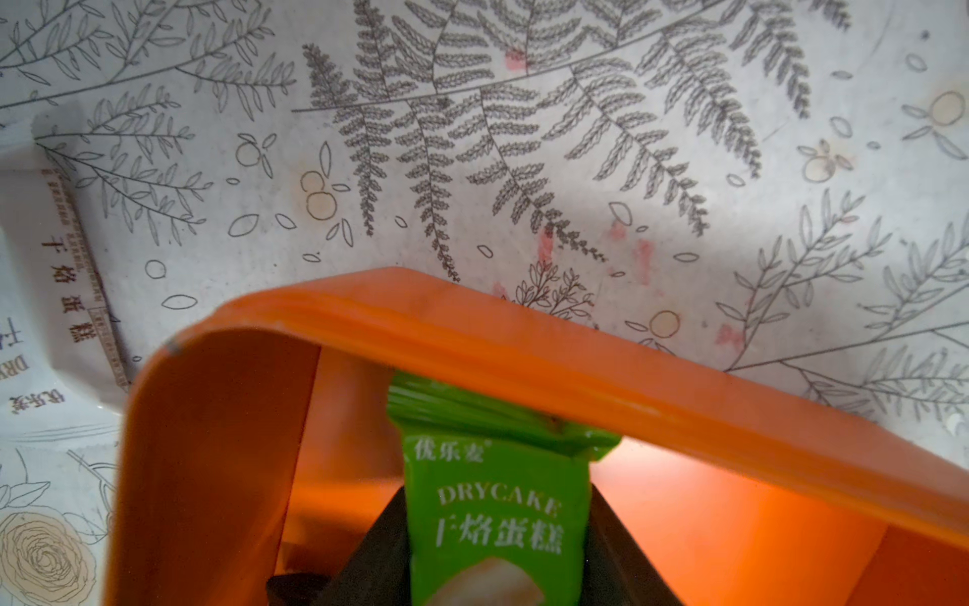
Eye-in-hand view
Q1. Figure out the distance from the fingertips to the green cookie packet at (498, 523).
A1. 0.027 m

